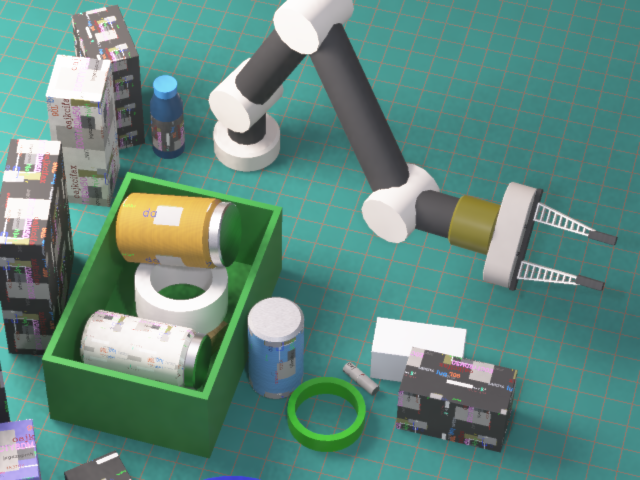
From where the picture was taken, the battery at (361,378) is about 8 feet away.
The surface at (88,162) sits 9 feet from the camera.
From the lens, the can at (275,347) is about 8 feet away.
The range from the camera to the box at (456,399) is 8 feet.
The z-distance from the camera to the surface at (65,380) is 8 feet.
The camera is separated from the surface at (268,93) by 9 feet.
From the lens, the surface at (201,354) is about 8 feet away.
